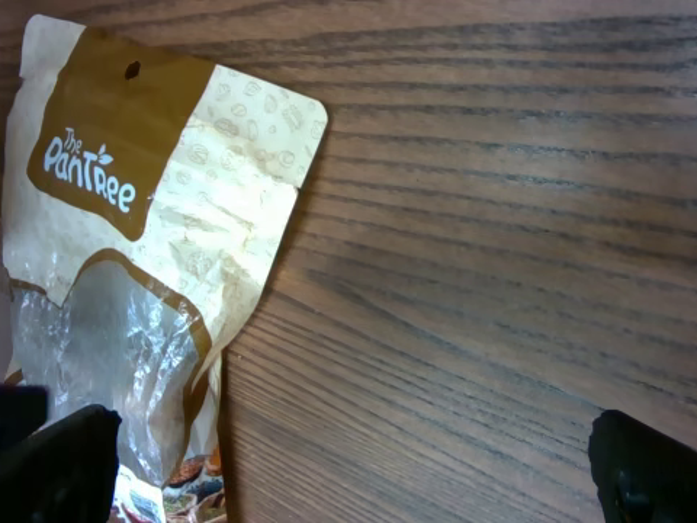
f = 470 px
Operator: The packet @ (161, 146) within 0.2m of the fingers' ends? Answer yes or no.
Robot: Yes
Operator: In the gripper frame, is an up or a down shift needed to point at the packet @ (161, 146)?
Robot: Up
